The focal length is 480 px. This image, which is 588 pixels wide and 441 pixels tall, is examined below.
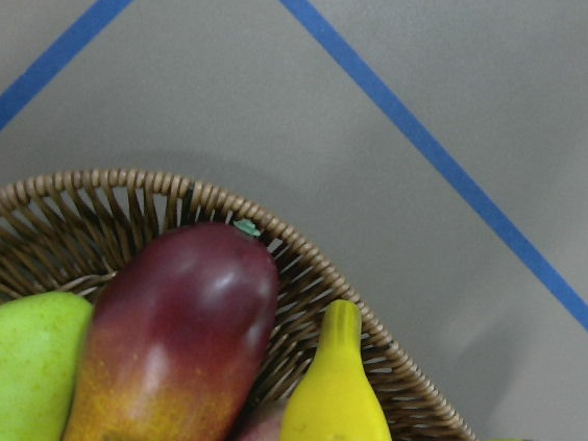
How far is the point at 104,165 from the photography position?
0.218 metres

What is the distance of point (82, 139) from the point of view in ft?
0.709

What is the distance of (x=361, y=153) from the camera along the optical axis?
23.6 centimetres

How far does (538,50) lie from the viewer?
24.7 centimetres

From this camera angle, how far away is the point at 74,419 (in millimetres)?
170

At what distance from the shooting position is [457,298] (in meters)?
0.249

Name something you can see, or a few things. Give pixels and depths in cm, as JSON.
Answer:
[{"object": "red-green mango", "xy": [174, 358], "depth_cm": 16.0}, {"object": "banana", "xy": [337, 420], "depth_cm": 12.3}, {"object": "green pear", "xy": [7, 388], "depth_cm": 15.6}]

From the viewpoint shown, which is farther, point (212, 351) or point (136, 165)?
point (136, 165)

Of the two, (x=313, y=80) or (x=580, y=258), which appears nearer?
(x=313, y=80)

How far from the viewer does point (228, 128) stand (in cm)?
22.6

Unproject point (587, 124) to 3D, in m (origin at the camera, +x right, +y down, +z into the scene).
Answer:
(0.156, -0.051, 0.254)

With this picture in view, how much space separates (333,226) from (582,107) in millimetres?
148

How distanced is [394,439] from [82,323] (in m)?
0.150

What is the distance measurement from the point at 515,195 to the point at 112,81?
206mm

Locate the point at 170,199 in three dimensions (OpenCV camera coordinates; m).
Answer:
(-0.047, -0.008, 0.186)

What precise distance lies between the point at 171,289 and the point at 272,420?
0.064 metres

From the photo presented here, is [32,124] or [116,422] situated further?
[32,124]

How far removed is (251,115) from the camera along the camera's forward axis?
0.745ft
